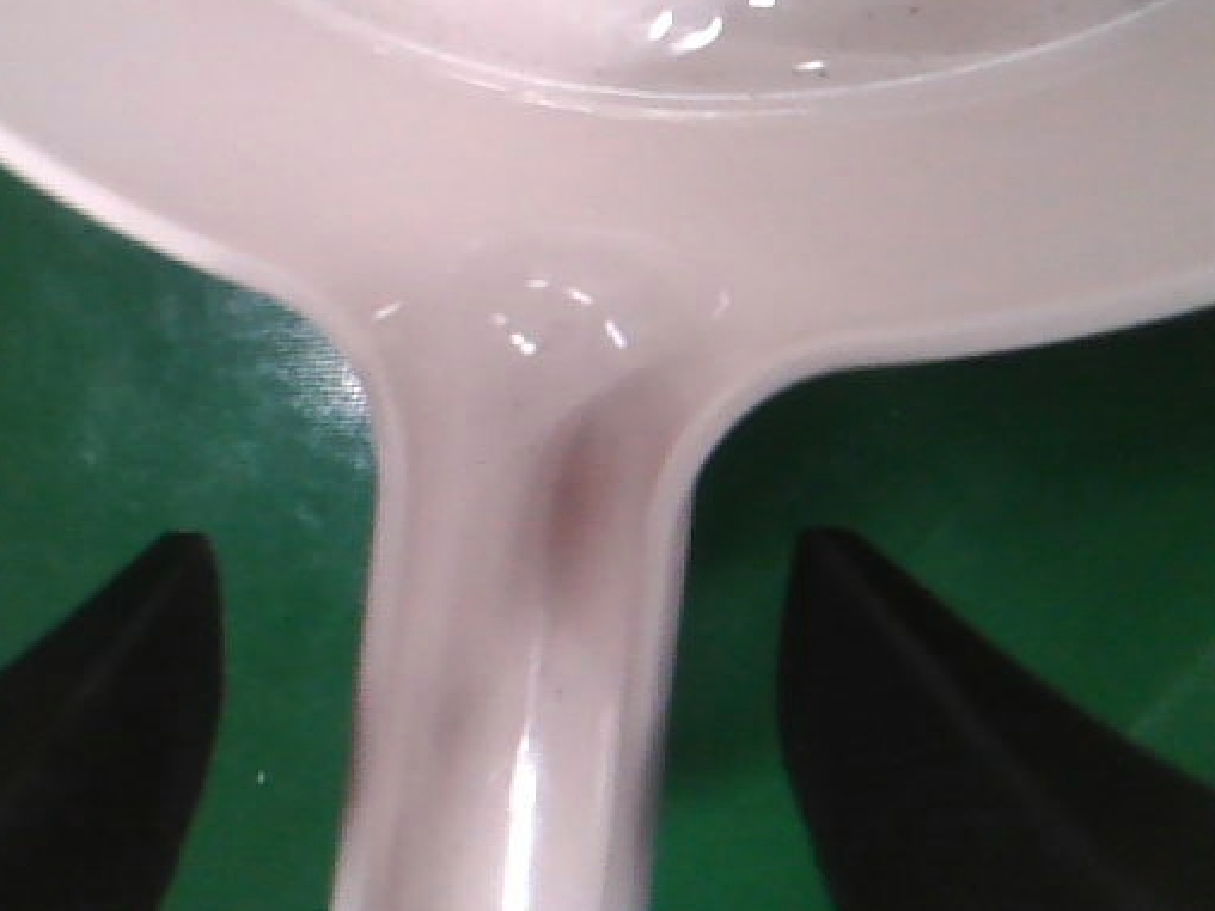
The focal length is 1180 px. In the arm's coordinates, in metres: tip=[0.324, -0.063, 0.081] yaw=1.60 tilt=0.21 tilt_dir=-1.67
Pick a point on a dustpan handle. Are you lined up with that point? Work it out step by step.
Dustpan handle: at (508, 754)
Where the gripper would land: (514, 612)
Gap right in the image: about 0.002 m
Gap up in the image: about -0.006 m
Image right, in the arm's axes = (cos(yaw), sin(yaw)) = (cos(1.60), sin(1.60)) = (-0.029, 1.000)
Image up, in the arm's axes = (-sin(yaw), cos(yaw)) = (-1.000, -0.029)
Move = gap right * image right + gap up * image up = 0.002 * (-0.029, 1.000) + (-0.006) * (-1.000, -0.029) = (0.006, 0.002) m
Target = tip + move = (0.324, -0.063) + (0.006, 0.002) = (0.330, -0.061) m
Length of the move = sqrt(0.006^2 + 0.002^2) = 0.006 m
Lined up (within 0.02 m)? 0.006 < 0.02, so yes
